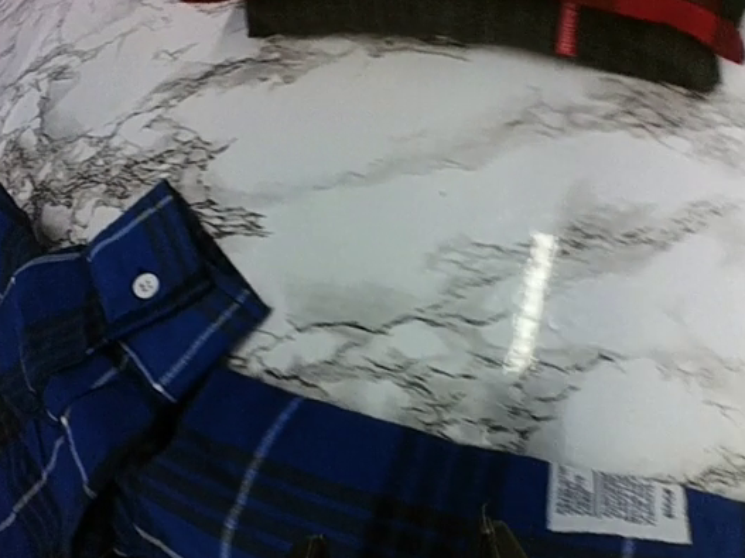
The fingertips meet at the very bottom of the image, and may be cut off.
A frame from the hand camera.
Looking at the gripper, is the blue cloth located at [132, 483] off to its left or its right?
Left
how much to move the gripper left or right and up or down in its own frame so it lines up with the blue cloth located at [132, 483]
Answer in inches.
Left 4.0 in, down 2.0 in
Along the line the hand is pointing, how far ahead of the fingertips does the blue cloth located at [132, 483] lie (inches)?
2.4 in
